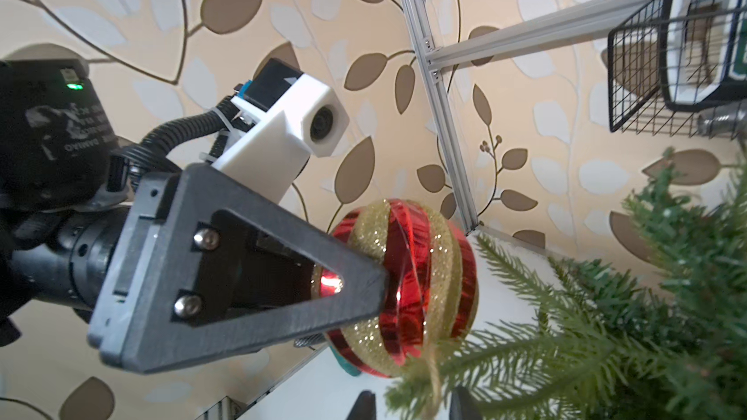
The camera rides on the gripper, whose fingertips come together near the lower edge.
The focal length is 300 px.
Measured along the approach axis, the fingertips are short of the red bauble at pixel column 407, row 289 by 0.029 meters.
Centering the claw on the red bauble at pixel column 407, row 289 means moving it 0.001 meters left and 0.022 meters up.
